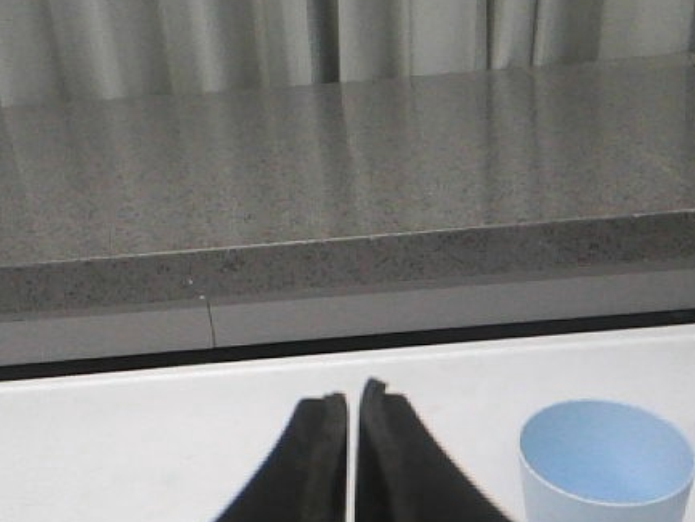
Looking at this photo, what's the depth of the surface at (76,314)? No need to be exact. Write numbers in words.

Twenty-four inches.

Between the surface at (535,18) and the surface at (239,29), how far is it? No need to be exact. Write numbers in words.

Seventeen inches.

which of the surface at (239,29) and the surface at (479,333) does the camera see from farther away

The surface at (239,29).

Which of these two is further from the camera: the surface at (528,397), the surface at (172,90)?

The surface at (172,90).

